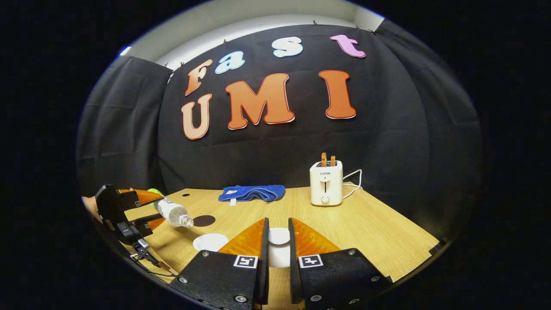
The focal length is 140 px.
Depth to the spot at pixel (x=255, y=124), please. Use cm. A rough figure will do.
I'd estimate 65cm.
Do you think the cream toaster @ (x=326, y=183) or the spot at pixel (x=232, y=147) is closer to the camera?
Going with the cream toaster @ (x=326, y=183).
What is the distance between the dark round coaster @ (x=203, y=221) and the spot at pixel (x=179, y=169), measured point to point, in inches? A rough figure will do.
Looks like 25in.
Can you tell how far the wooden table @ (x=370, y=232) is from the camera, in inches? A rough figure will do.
The wooden table @ (x=370, y=232) sits about 9in away.
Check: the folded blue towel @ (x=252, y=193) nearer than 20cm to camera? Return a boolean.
False
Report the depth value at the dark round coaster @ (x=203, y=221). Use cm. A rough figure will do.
The camera is 39cm from the dark round coaster @ (x=203, y=221).
